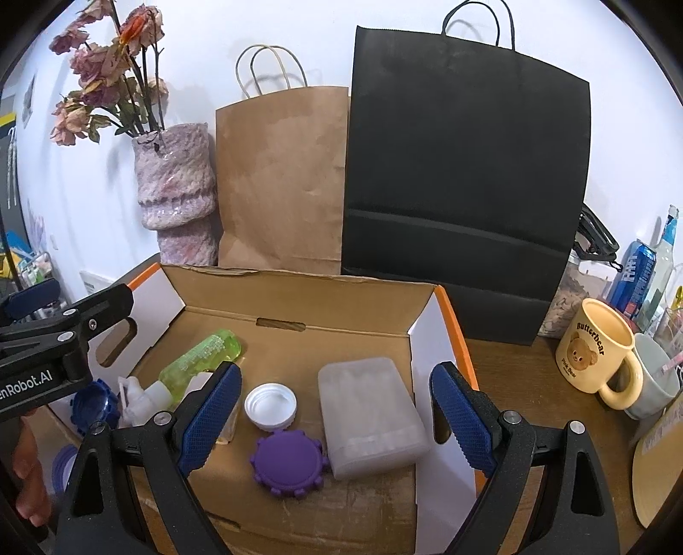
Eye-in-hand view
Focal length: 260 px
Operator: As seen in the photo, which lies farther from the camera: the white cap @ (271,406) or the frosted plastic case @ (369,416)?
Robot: The white cap is farther.
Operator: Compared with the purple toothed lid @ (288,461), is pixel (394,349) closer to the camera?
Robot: no
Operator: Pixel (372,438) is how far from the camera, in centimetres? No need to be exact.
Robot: Roughly 14 centimetres.
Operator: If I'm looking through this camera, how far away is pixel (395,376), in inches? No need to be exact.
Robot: It's roughly 7 inches from the lens.
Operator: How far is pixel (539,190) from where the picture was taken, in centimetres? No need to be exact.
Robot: The depth is 18 centimetres.
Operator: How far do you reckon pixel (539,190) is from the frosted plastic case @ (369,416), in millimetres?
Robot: My estimate is 246 millimetres.
